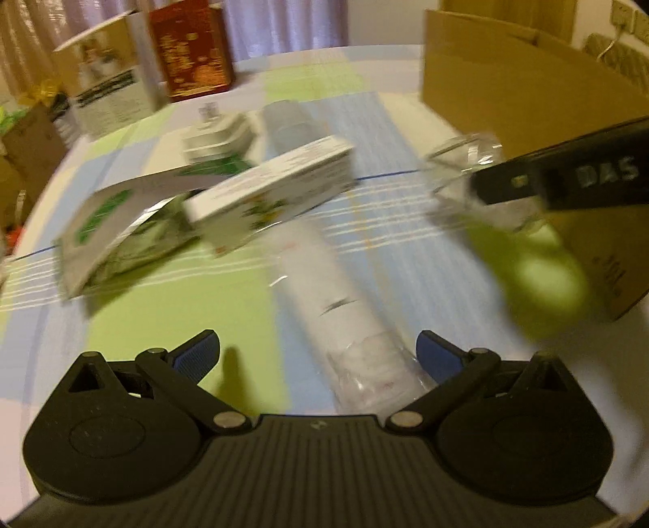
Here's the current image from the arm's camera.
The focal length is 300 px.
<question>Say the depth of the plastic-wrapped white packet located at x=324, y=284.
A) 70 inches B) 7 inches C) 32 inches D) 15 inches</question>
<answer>B</answer>
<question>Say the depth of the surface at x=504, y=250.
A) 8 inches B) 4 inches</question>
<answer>A</answer>
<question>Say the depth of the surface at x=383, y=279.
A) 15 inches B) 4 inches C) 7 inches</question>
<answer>C</answer>
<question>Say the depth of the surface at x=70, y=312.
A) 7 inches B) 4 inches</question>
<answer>A</answer>
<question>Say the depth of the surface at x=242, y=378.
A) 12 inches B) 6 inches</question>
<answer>B</answer>
